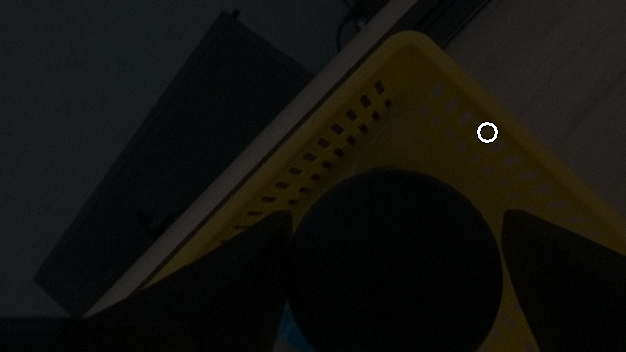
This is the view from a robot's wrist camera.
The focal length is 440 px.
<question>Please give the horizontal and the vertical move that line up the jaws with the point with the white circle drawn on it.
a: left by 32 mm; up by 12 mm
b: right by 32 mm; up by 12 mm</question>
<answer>b</answer>
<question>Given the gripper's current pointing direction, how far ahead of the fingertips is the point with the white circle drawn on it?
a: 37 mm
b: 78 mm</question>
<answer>a</answer>
